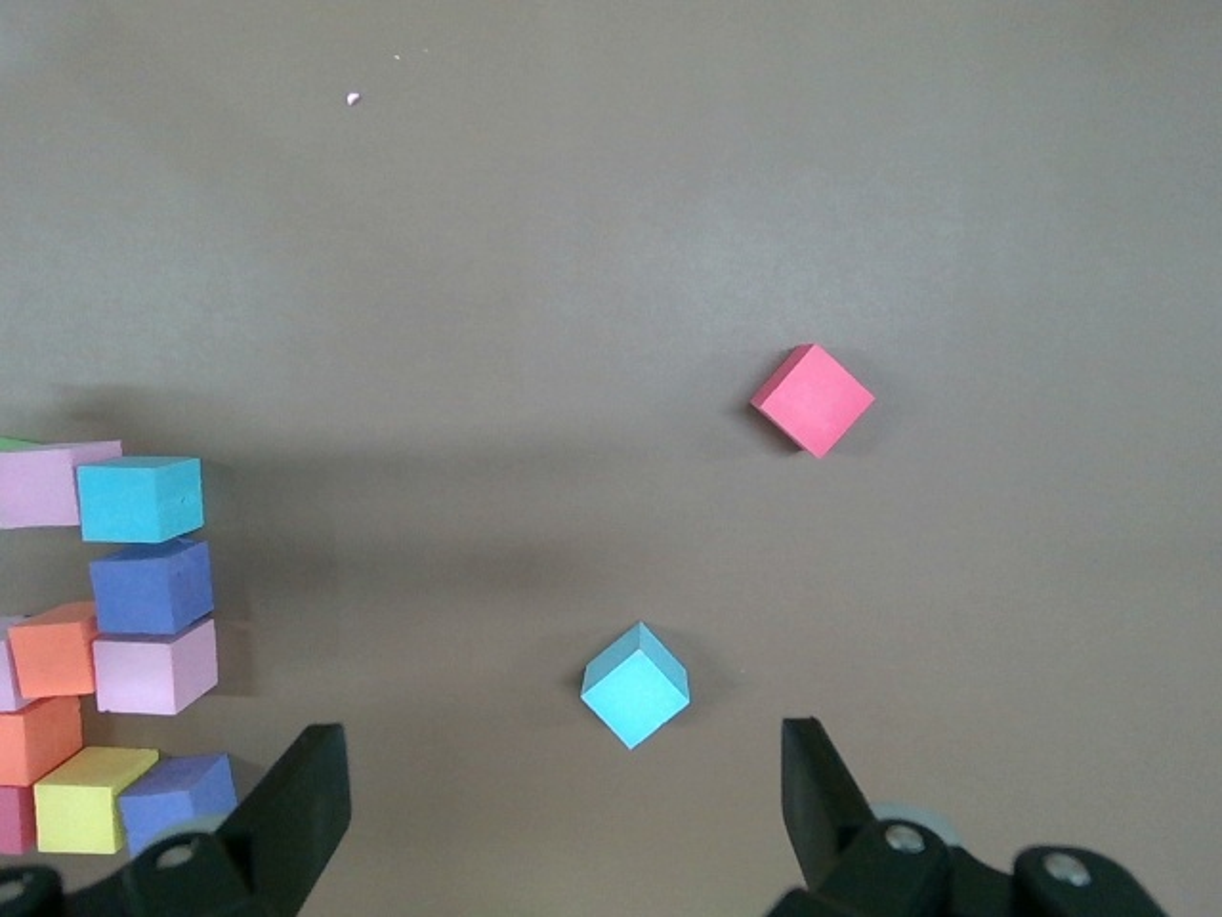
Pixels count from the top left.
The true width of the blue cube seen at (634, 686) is 0.073 metres.
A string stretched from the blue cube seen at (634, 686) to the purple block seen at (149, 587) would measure 0.380 metres.
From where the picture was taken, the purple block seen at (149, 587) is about 0.563 metres away.
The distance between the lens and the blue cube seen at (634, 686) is 0.564 metres.
